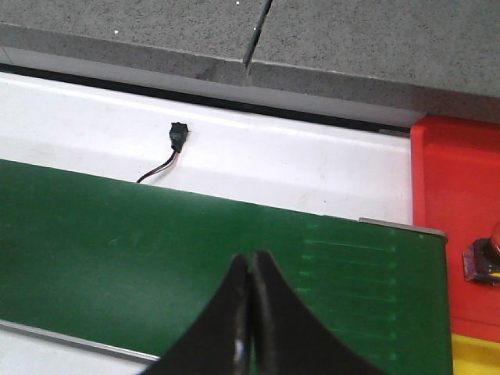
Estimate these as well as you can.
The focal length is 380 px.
To be level with the red plastic tray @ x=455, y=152, the gripper must still advance 36.5 centimetres.
The off-center distance of the red plastic tray from the gripper centerline is 25.2 centimetres right.
